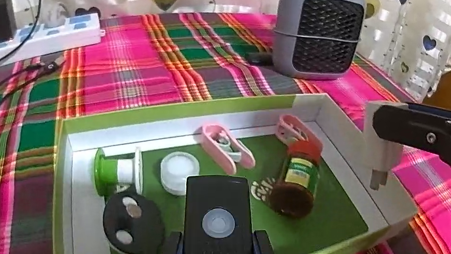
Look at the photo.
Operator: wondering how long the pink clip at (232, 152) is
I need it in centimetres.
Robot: 4.6 centimetres
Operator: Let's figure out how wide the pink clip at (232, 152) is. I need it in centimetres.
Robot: 2.5 centimetres
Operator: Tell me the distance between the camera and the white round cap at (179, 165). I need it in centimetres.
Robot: 20.4 centimetres
